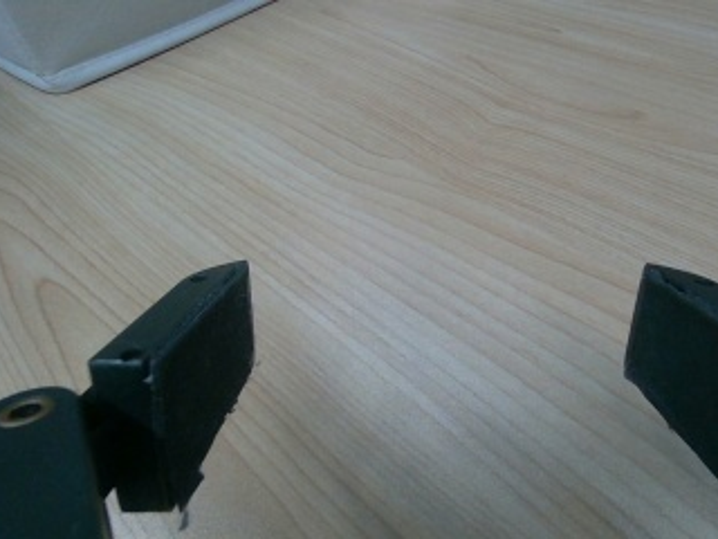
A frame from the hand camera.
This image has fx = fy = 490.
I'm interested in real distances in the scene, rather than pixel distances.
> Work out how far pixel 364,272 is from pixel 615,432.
The Euclidean distance from pixel 364,272 to pixel 615,432 measures 8.8 centimetres.
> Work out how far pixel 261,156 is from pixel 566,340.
The Euclidean distance from pixel 261,156 to pixel 566,340 measures 14.8 centimetres.
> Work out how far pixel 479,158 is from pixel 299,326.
The Euclidean distance from pixel 479,158 to pixel 299,326 measures 10.6 centimetres.
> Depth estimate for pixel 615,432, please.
Seen from the camera, pixel 615,432 lies at a depth of 12.0 centimetres.
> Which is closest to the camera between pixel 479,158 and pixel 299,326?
Of pixel 479,158 and pixel 299,326, the lower depth value goes to pixel 299,326.
